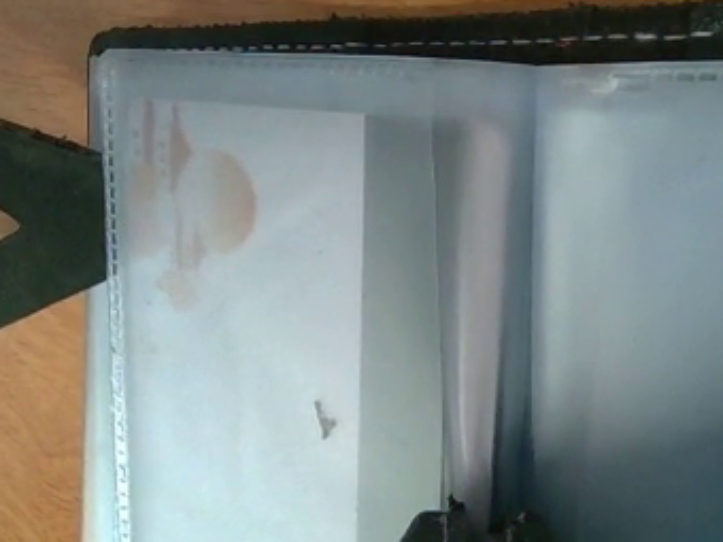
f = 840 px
Find out if point <713, 52> is farther than 50 millimeters from the camera
(yes/no) yes
Find out if point <300, 336> is farther than 54 millimeters from the camera
(yes/no) yes
Find out if point <509, 83> is farther than 60 millimeters from the camera
(yes/no) yes
Find out if point <49, 120> is farther than 64 millimeters from the camera
(yes/no) yes
Find out if point <458, 24> is farther than 50 millimeters from the camera
(yes/no) yes
Find out if point <115, 445> is farther than 81 millimeters from the camera
(yes/no) yes
what is distance of point <103, 311> to the camera
[mm] 127
Estimate how far point <300, 336> lies from point <49, 120> in the physical scene. [mm] 79
